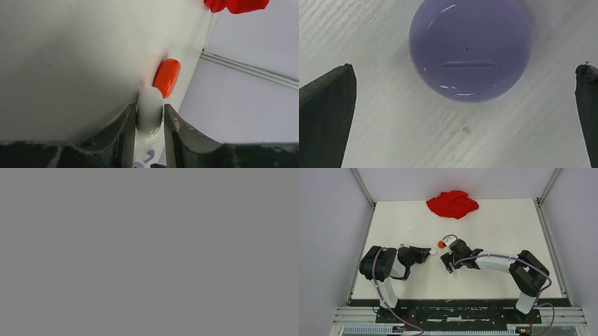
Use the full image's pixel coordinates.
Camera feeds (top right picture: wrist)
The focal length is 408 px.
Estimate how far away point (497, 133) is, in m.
0.183
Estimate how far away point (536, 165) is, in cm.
18.5
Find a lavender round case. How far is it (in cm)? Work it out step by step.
Location: (471, 39)
Endpoints: (409, 40), (533, 40)
Size in pixels = 533 − 409 = 124 px
True size ≈ 4.9 cm
Depth = focal length × true size ÷ size in pixels = 408 × 4.9 ÷ 124 = 16.1 cm
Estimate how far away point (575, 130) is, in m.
0.180
